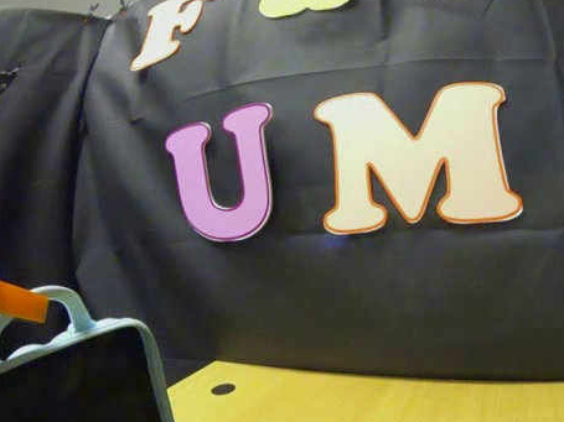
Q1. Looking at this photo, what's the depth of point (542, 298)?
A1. 58.1 cm

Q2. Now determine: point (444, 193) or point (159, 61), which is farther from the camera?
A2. point (159, 61)

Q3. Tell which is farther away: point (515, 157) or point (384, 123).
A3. point (384, 123)

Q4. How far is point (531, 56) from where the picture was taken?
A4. 65.3 cm

